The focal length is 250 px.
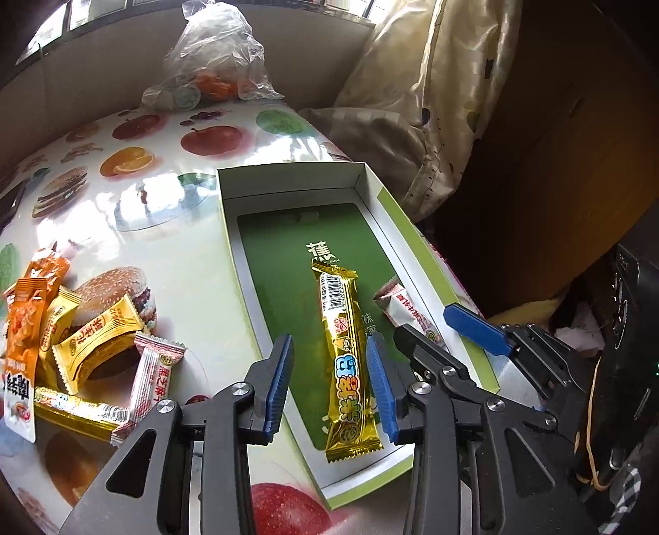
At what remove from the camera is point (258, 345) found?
150 millimetres

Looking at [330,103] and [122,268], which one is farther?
[330,103]

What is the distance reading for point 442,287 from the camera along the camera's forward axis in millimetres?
188

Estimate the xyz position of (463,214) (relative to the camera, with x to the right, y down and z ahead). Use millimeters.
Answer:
(463, -211, 757)

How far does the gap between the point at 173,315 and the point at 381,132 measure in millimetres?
541

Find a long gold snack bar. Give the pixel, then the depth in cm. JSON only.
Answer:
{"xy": [346, 350], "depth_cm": 14.6}

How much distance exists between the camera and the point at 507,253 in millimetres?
701

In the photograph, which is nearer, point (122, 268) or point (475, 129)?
point (122, 268)

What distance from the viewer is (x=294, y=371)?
0.152 m

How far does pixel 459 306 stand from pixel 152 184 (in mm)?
301

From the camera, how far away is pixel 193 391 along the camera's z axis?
0.422ft

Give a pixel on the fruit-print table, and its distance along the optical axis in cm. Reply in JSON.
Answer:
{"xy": [144, 194], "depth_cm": 19.3}

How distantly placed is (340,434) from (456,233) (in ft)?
2.862

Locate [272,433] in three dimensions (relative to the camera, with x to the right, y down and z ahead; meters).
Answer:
(-0.017, 0.049, 0.066)

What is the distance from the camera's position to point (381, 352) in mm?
103

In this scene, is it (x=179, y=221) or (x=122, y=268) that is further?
(x=179, y=221)

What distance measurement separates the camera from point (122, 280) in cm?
14.7

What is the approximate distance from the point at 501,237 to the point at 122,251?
0.939 meters

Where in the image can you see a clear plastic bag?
(214,62)

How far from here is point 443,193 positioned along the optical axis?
52.7cm
